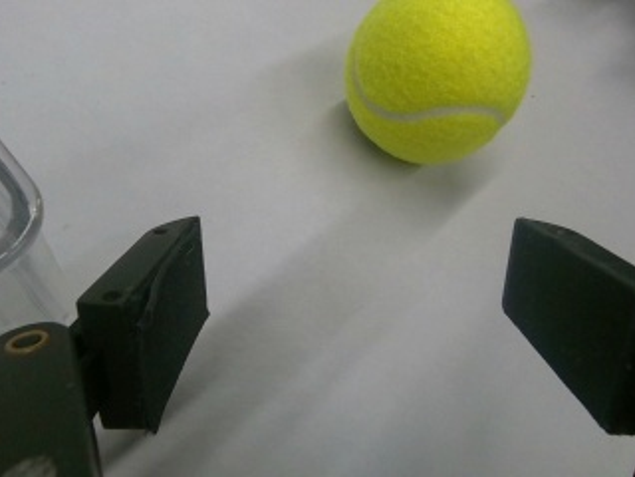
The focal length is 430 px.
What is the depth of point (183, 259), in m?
0.086
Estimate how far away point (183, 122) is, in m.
0.167
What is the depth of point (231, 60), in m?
0.189
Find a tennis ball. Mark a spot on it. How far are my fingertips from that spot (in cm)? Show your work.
Where the fingertips would meet: pixel (350, 246), depth ≈ 11.2 cm
Tennis ball: pixel (439, 58), depth ≈ 13.4 cm
Forward = object depth - fingertip depth = 13.4 - 11.2 = 2.2 cm
Right of the fingertips ≈ 3.0 cm
Down from the fingertips ≈ -5.8 cm
Straight-line distance = √(forward² + right² + down²) = √(2.2² + 3.0² + (-5.8)²) = 6.9 cm
